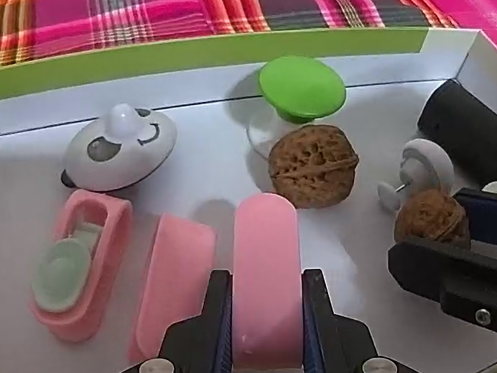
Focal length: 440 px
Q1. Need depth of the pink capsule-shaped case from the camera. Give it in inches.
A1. 4.4

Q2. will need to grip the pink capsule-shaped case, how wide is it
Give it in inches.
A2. 0.7

